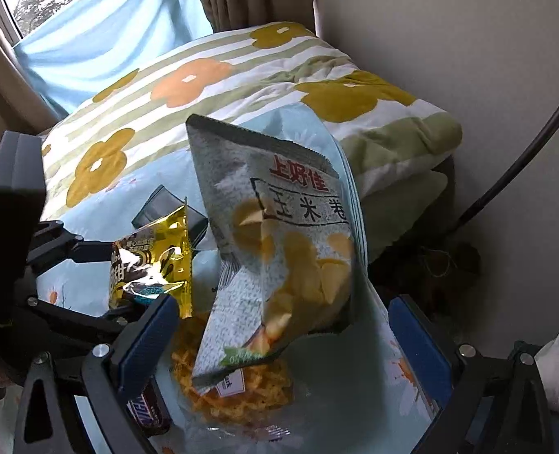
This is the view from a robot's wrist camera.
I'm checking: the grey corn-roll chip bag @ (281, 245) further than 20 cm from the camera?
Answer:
No
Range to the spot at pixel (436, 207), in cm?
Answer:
59.6 cm
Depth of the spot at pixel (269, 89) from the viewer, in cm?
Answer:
60.0 cm
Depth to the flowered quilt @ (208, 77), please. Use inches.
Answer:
26.9 in
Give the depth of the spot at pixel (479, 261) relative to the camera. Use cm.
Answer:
53.5 cm
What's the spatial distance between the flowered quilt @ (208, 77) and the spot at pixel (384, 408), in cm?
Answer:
87.6 cm
